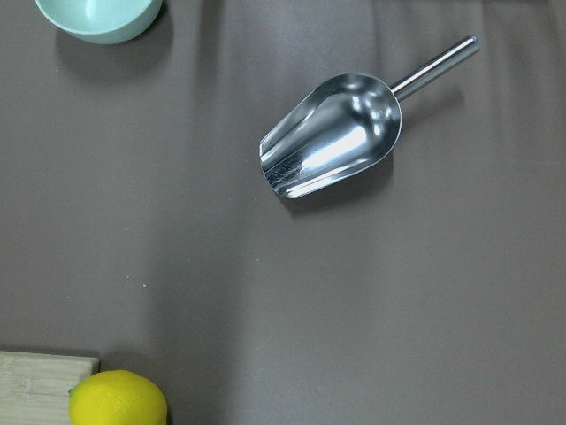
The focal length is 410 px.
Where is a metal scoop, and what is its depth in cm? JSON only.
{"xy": [342, 128], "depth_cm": 40.4}
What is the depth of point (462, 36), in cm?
44.6
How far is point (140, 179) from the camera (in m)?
0.434
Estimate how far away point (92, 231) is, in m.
0.427
